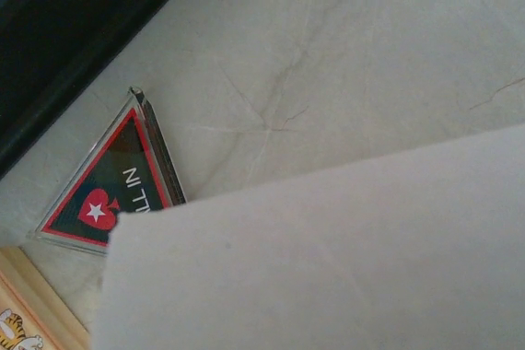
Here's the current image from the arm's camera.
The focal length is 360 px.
Input: teleop here, will the red heart near x=96, y=213 fit between the pads at 0.029 m open? Format: JSON
Output: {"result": true}
Input: Find the distance between the wooden block near x=40, y=340 and the camera. Use metres. Format: JSON
Output: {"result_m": 0.131}
